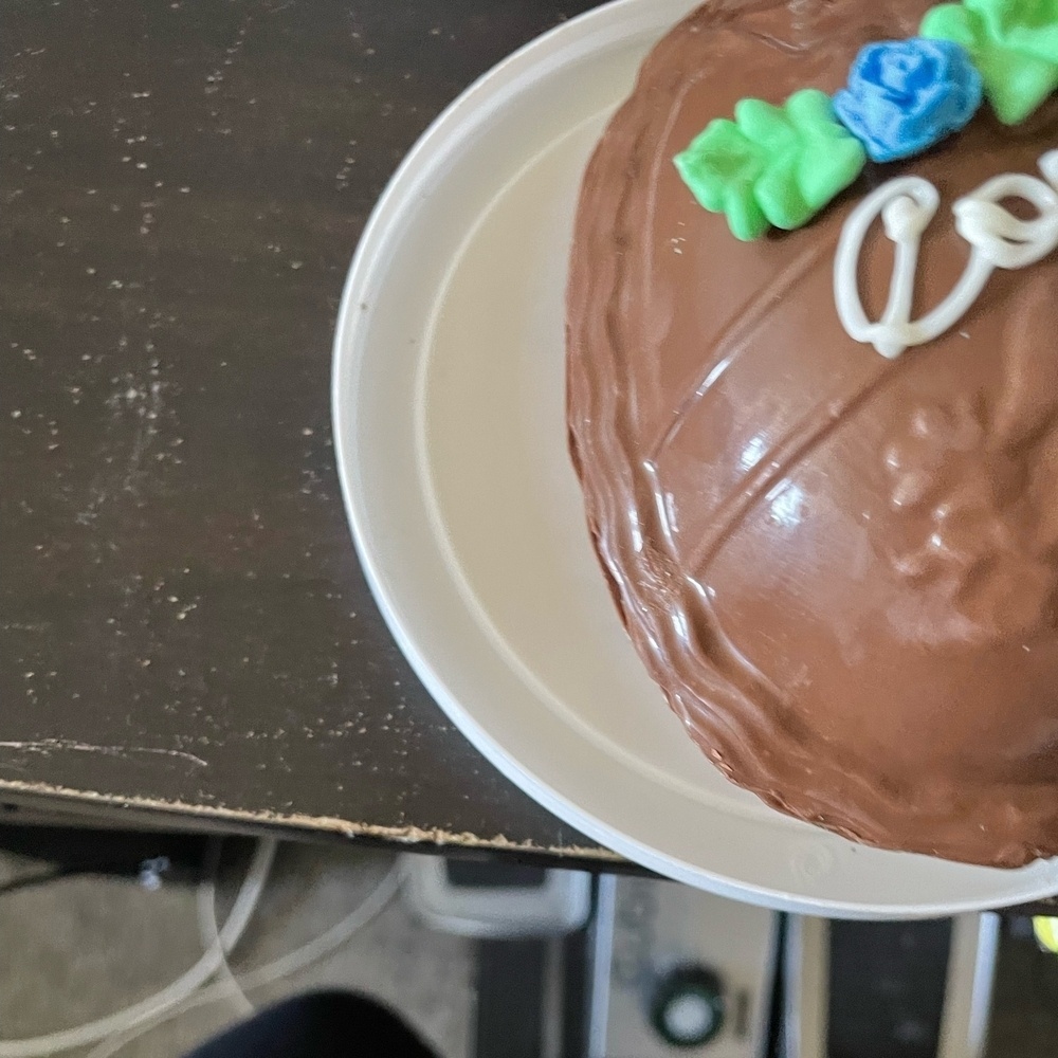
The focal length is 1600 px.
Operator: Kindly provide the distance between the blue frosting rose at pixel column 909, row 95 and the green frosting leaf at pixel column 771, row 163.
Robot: It comes to 26 mm.
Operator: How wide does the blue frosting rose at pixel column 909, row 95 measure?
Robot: Approximately 25 mm.
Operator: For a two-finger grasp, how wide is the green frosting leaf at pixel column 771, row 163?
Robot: Somewhere near 24 mm.
